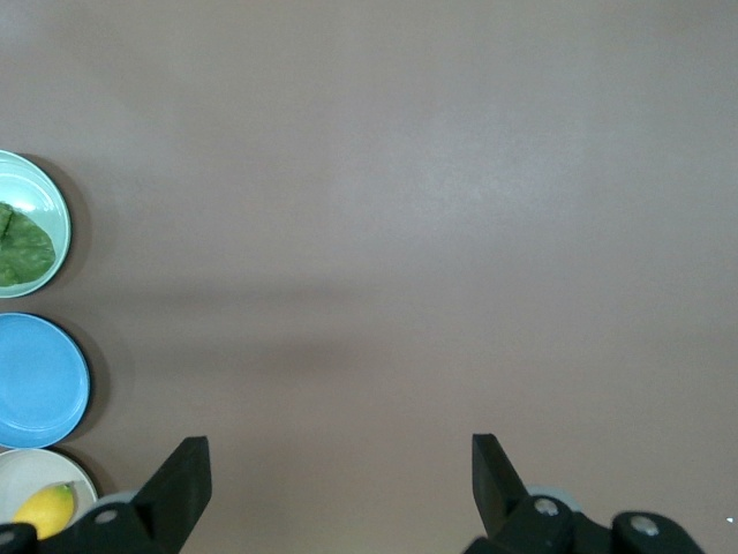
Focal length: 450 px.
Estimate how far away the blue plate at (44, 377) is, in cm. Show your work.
Actual size: about 18.1 cm
Edges: (44, 320), (44, 446)
Apparent size = 446 - 320 = 126 px
Depth = focal length * actual size / apparent size = 450 * 18.1 / 126 = 64.6 cm
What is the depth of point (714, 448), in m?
0.612
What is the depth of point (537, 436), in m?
0.621
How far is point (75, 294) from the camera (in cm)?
62.4
